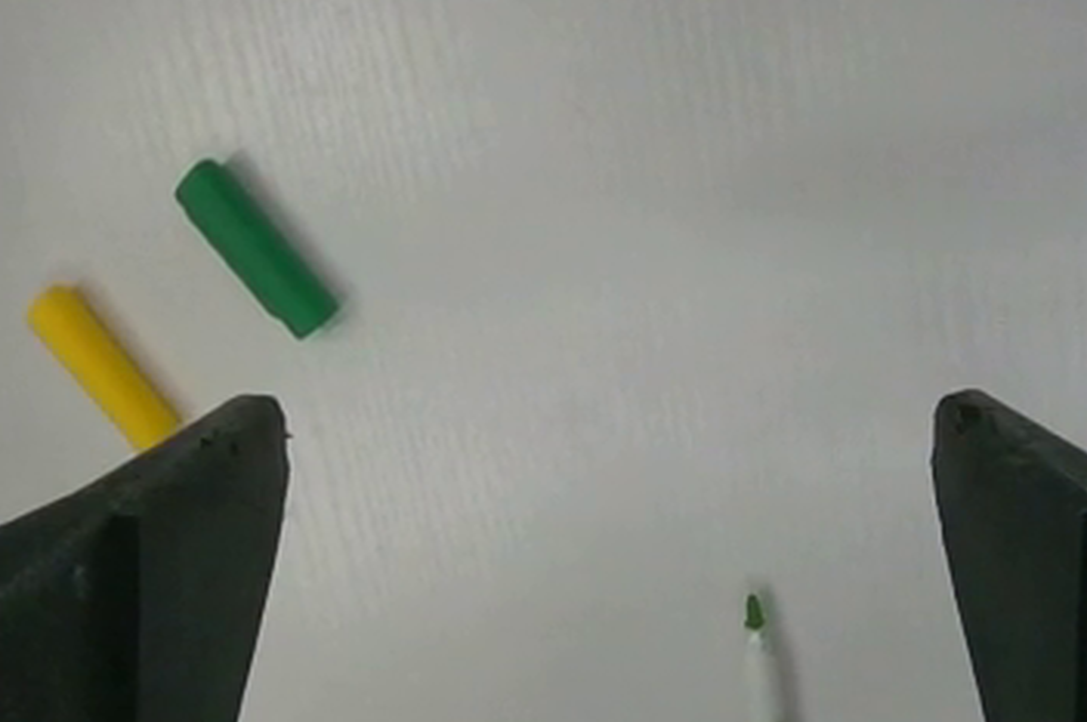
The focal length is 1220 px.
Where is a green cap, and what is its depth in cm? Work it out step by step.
Location: (220, 211)
Edges: (189, 170), (321, 325)
Size in the image = sqrt((321 - 189)^2 + (325 - 170)^2) = 204 px
Actual size ≈ 4.2 cm
Distance = focal length * actual size / size in the image = 1220 * 4.2 / 204 = 25.1 cm
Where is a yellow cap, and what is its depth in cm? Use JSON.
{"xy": [63, 319], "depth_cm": 26.9}
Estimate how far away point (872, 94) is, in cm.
22.6
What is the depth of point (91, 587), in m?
0.10
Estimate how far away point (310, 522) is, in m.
0.28
